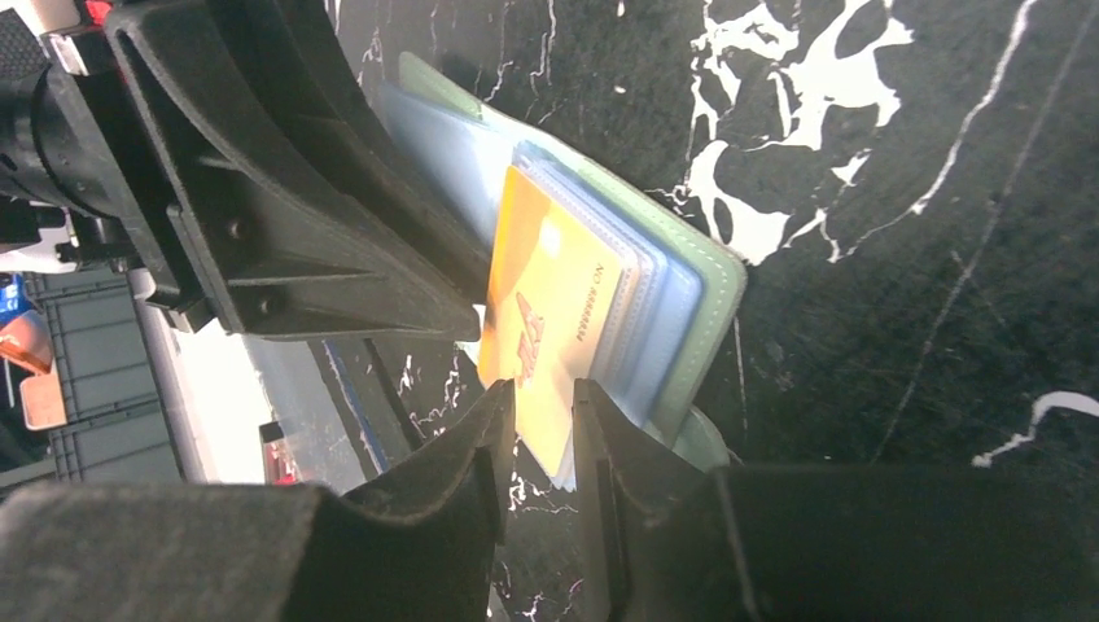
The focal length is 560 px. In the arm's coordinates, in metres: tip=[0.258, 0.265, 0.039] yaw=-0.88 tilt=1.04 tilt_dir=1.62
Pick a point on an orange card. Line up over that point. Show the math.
Orange card: at (544, 299)
Going straight down, the gripper lands at: (616, 363)
Error right in the picture ~ -0.015 m
Error up in the picture ~ 0.019 m
Picture right, in the arm's axes = (cos(yaw), sin(yaw)) = (cos(-0.88), sin(-0.88)) = (0.637, -0.771)
Picture up, in the arm's axes = (-sin(yaw), cos(yaw)) = (0.771, 0.637)
Move = error right * picture right + error up * picture up = -0.015 * (0.637, -0.771) + 0.019 * (0.771, 0.637) = (0.005, 0.024) m
Goal = tip + move = (0.258, 0.265) + (0.005, 0.024) = (0.263, 0.289) m
Length of the move = sqrt(0.005**2 + 0.024**2) = 0.025 m
Already lined up (within 0.02 m)? 0.025 >= 0.02, so no
